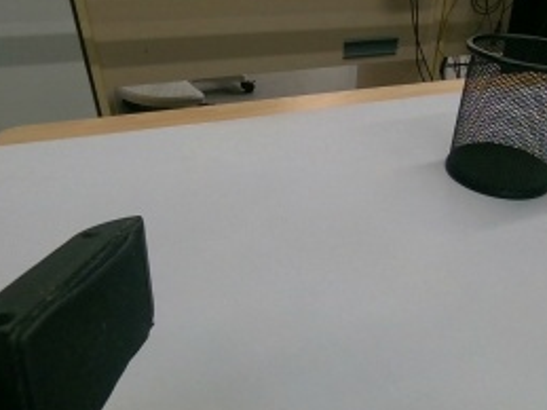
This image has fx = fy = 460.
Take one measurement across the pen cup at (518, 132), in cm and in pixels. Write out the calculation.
Real size ~ 12.6 cm
Opposite edges: (507, 198), (536, 38)
Apparent size = sqrt((536 - 507)**2 + (198 - 38)**2) = 163 px
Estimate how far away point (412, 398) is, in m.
0.197
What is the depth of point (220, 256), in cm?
27.2
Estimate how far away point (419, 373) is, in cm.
20.8
